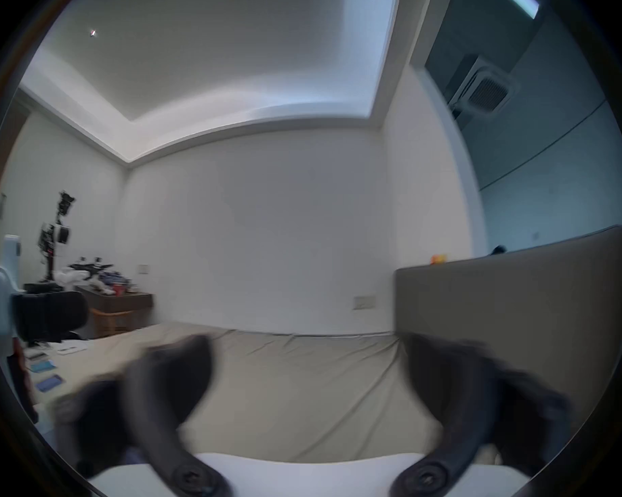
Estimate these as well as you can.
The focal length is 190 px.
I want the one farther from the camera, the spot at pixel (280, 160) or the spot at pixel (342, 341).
Of the spot at pixel (280, 160) and the spot at pixel (342, 341), the one with the larger depth is the spot at pixel (280, 160).
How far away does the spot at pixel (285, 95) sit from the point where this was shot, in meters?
From the viewpoint of this photo, the spot at pixel (285, 95) is 1.48 meters away.
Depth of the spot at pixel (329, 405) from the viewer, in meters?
The distance between the lens and the spot at pixel (329, 405) is 0.58 meters.
